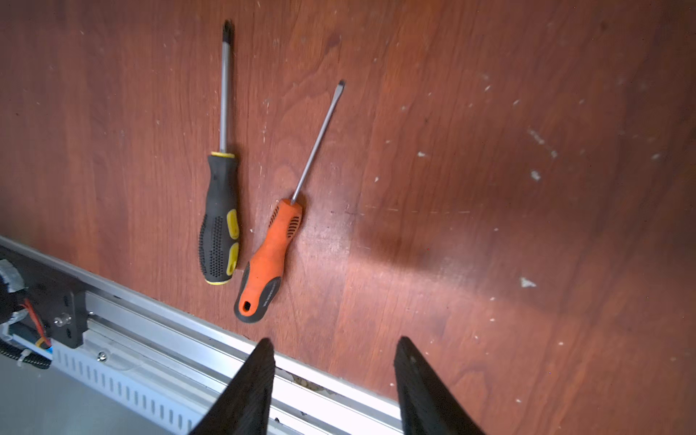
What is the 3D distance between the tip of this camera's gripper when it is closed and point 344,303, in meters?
0.073

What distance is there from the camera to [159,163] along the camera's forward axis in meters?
0.181

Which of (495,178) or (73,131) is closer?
(495,178)

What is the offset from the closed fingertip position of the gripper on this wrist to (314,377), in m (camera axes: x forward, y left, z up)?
(0.091, 0.016, -0.067)

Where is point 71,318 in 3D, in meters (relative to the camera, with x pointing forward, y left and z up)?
(0.234, 0.255, -0.096)

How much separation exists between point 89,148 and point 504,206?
298mm

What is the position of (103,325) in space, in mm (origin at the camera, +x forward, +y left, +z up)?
(239, 228, -104)

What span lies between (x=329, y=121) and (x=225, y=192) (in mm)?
78

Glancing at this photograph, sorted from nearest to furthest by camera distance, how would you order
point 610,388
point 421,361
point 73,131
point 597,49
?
point 421,361
point 597,49
point 610,388
point 73,131

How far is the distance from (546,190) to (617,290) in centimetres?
6.1

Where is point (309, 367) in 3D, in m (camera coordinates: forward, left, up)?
(0.185, 0.020, -0.110)

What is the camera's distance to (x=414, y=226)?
0.145m

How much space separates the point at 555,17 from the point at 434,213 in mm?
98

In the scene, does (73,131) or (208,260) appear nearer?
(208,260)

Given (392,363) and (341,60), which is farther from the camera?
(392,363)

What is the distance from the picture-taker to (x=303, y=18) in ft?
0.448

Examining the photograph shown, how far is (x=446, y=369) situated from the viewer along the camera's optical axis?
0.157m

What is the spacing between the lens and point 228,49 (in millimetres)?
148

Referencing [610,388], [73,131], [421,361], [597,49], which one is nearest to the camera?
[421,361]

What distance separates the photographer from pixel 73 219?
0.709 ft

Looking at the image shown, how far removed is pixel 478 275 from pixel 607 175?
0.074 m

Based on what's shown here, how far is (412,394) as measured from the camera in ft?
0.272

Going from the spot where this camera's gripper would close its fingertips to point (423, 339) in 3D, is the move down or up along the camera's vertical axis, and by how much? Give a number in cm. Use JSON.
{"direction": "down", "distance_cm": 2.6}

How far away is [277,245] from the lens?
15.2 centimetres

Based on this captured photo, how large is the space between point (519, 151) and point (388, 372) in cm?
15.1

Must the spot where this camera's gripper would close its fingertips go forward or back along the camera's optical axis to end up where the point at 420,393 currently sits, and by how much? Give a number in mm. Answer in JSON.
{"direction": "back", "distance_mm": 18}

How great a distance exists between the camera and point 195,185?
17.7 centimetres
